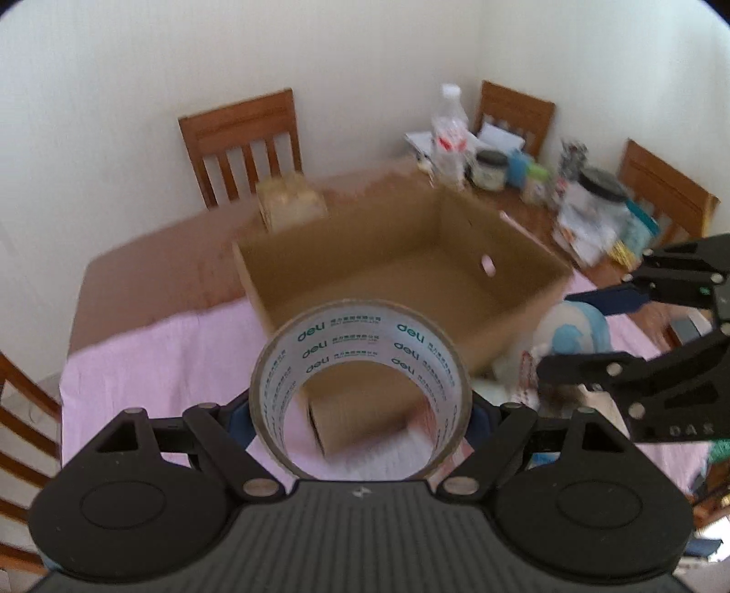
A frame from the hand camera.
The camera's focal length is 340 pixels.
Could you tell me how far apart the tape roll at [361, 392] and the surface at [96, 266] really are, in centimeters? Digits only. 61.1
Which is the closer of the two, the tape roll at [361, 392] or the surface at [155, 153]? tape roll at [361, 392]
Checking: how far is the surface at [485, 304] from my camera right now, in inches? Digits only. 16.3
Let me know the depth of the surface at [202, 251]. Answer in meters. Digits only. 0.515
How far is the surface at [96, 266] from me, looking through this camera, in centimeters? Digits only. 51.0
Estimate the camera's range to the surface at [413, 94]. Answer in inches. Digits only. 46.0
